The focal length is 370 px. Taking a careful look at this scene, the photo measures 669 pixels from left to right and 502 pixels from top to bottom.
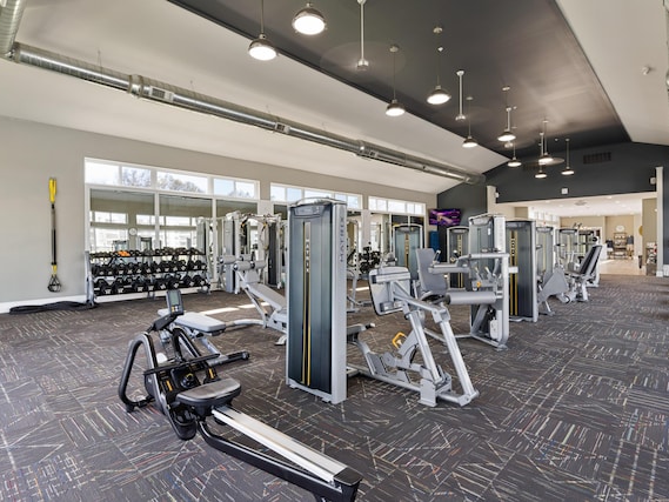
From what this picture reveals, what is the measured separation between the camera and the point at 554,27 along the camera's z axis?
5358mm

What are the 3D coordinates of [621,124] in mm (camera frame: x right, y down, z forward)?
(7953, -3519, 10127)

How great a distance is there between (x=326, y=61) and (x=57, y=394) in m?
5.93

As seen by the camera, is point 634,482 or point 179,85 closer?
point 634,482

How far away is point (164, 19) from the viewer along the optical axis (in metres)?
4.98

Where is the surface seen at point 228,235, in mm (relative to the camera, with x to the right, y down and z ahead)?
(-2644, -383, 9258)

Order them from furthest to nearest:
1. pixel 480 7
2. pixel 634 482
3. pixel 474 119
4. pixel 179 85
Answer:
pixel 474 119, pixel 179 85, pixel 480 7, pixel 634 482

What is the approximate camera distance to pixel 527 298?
5755 millimetres

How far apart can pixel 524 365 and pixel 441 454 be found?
2.03 meters

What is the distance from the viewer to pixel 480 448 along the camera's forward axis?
2.23 metres

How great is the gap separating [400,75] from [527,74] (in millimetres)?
2393

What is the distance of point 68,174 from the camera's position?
290 inches

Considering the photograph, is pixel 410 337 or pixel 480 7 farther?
pixel 480 7

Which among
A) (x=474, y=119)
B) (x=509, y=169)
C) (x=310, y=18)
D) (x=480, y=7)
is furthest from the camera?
(x=509, y=169)

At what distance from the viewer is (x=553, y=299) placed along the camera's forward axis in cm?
793

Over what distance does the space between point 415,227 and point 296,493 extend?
7574 millimetres

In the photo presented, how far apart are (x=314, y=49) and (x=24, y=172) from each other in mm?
5761

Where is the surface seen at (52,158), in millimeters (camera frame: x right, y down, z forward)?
(-5428, -1788, 7161)

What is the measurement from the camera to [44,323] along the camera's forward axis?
572cm

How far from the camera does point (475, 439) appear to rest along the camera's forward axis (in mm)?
2343

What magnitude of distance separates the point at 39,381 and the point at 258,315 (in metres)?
3.40

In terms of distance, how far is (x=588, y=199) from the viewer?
13.9 meters
